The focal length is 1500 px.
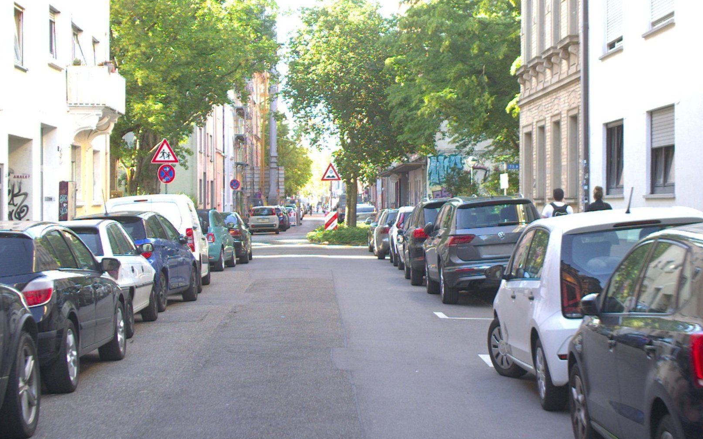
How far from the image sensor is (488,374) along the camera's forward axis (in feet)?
45.9

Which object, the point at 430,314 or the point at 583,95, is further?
the point at 583,95

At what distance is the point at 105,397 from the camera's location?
1196 centimetres

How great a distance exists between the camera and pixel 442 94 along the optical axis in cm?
4419

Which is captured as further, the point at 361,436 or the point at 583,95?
the point at 583,95

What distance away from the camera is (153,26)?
50.0 meters

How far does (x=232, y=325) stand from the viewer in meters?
18.6

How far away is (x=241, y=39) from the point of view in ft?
165

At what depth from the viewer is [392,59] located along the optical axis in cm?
5822

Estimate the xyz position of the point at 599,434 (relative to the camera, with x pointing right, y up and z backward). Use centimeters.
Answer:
(156, -135, -944)

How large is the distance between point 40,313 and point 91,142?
3053cm

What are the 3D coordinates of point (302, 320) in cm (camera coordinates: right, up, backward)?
(-62, -127, -1895)

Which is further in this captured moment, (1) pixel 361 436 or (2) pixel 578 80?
(2) pixel 578 80

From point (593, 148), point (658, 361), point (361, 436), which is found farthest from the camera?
point (593, 148)

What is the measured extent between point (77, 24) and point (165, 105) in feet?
33.0

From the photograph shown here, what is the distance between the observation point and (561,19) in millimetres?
36568

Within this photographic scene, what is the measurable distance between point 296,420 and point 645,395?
3.45 metres

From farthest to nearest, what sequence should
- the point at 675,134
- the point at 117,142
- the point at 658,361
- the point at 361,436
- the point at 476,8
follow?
1. the point at 476,8
2. the point at 117,142
3. the point at 675,134
4. the point at 361,436
5. the point at 658,361

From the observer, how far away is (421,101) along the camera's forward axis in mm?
54417

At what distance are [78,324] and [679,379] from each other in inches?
250

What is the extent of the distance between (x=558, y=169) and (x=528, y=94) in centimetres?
886

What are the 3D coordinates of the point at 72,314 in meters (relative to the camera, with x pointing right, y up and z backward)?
(-2.24, -0.76, -12.01)

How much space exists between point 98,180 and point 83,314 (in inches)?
1120
